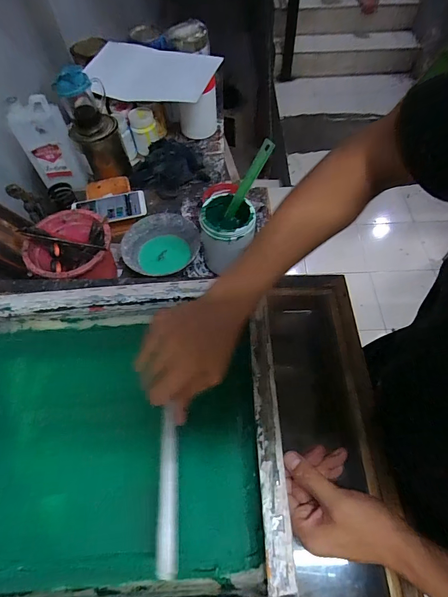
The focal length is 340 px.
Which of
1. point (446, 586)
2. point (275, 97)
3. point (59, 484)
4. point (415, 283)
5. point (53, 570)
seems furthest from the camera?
point (275, 97)

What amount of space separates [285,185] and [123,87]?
3.818ft

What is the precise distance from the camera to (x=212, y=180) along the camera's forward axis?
2.832 ft

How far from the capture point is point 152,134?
34.14 inches

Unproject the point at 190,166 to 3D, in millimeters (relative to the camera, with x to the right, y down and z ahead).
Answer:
(-84, -327, 838)

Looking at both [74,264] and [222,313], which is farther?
[74,264]

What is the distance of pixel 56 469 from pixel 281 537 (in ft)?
0.831

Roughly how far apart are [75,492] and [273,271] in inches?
12.71

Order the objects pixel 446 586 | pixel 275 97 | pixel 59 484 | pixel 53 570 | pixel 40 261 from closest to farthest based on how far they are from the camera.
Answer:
pixel 446 586
pixel 53 570
pixel 59 484
pixel 40 261
pixel 275 97

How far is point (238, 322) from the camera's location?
0.336m

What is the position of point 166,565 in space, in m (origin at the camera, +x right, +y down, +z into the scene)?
(-0.048, 0.224, 0.283)

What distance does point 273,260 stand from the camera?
36.5 centimetres

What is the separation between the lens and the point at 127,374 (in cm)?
42.5

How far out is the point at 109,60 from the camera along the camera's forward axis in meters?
0.920

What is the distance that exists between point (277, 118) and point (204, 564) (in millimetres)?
2347

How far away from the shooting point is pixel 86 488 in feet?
1.211

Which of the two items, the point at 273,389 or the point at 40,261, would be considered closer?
the point at 273,389

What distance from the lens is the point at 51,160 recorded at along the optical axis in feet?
2.548

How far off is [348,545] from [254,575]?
3.60 inches

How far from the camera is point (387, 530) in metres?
0.299

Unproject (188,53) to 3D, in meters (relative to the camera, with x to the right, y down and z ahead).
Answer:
(-0.095, -0.654, 0.901)

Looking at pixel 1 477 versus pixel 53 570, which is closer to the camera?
pixel 53 570

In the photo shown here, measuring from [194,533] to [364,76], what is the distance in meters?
2.857
